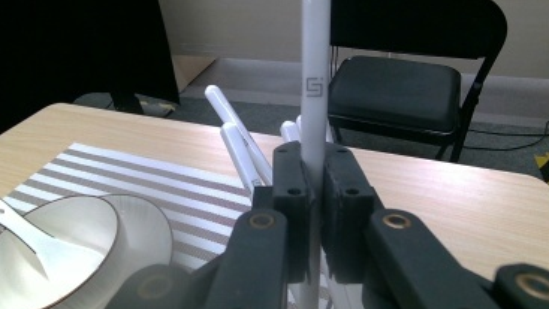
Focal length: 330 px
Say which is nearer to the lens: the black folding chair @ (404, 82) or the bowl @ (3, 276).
the bowl
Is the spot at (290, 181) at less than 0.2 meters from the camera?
yes
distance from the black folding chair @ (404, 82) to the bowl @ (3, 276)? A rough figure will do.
roughly 1.00 meters
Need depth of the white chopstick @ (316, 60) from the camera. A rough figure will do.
roughly 0.08 meters
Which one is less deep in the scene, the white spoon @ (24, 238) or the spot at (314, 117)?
the spot at (314, 117)
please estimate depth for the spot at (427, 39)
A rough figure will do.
roughly 0.71 meters
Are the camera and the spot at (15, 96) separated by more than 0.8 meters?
yes
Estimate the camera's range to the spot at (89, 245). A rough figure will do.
roughly 0.31 meters
